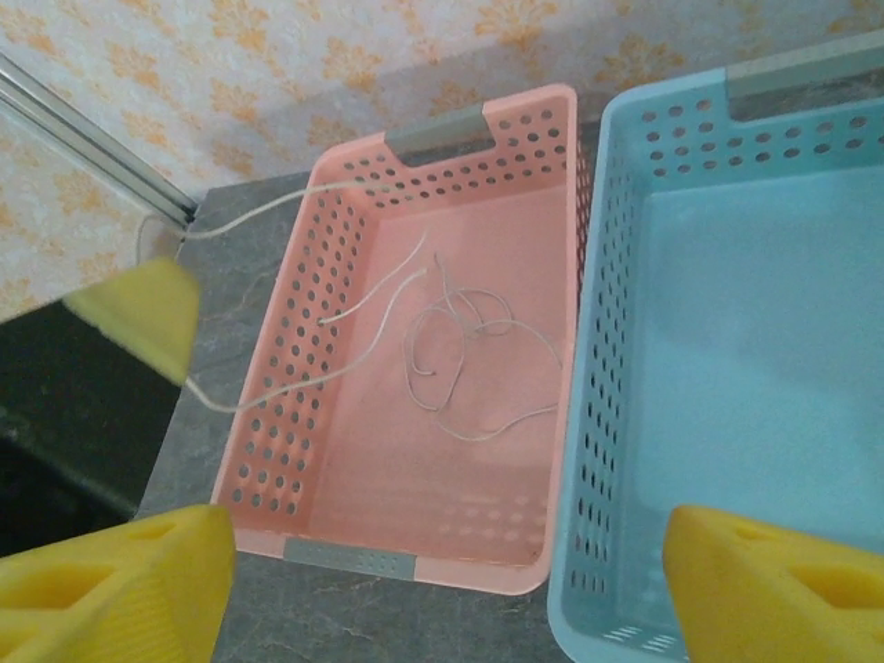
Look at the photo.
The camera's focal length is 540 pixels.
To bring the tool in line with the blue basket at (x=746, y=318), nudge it right.
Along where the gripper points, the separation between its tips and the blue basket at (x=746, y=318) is 0.208 m.
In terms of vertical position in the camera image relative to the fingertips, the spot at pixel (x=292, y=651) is further down.
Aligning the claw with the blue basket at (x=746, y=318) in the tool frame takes 0.170 m to the right and 0.057 m down.
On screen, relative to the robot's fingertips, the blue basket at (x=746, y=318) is higher.
